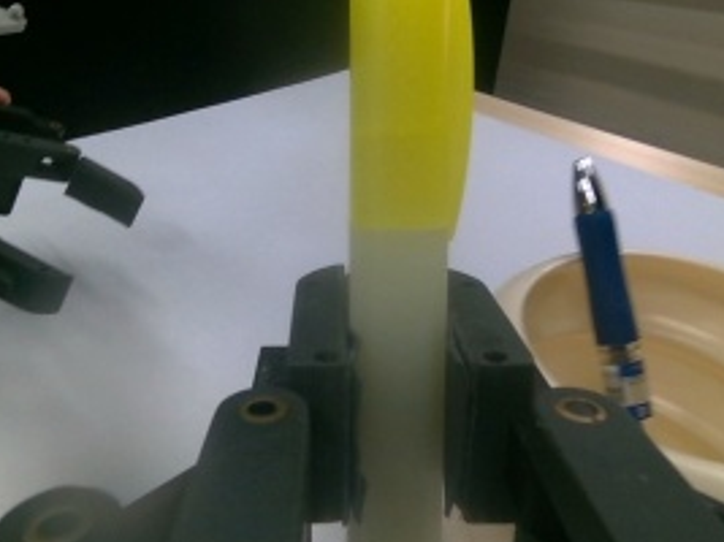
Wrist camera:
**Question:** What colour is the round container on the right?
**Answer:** Beige or cream

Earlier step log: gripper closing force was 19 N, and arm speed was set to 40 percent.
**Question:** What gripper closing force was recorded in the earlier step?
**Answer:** 19 N

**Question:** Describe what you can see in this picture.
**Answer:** A dark gripper is holding an upright object with a yellow upper part and a pale, whitish lower part over a white surface. To the right, a pen rests in a rounded container. Part of another dark gripper-like device is visible on the left.

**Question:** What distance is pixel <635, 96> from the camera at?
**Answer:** Around 156.3 cm.

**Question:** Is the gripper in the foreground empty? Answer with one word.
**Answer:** No

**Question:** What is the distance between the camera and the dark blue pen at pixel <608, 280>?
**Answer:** Estimated at 16.3 cm.

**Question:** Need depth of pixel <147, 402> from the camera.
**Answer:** Its depth is about 25.9 cm.

